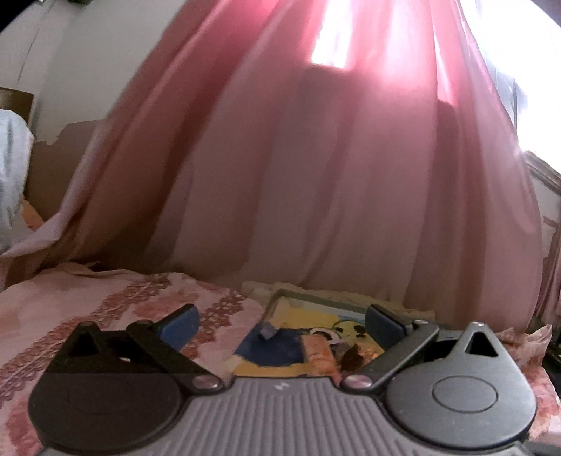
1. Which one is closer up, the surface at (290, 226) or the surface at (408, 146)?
The surface at (408, 146)
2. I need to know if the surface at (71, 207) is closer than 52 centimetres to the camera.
Yes
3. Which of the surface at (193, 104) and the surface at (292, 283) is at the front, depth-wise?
The surface at (193, 104)
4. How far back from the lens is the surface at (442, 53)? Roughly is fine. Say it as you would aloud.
Forty-one centimetres
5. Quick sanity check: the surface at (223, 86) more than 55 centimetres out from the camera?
No
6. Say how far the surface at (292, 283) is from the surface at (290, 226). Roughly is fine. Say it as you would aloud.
Thirteen centimetres
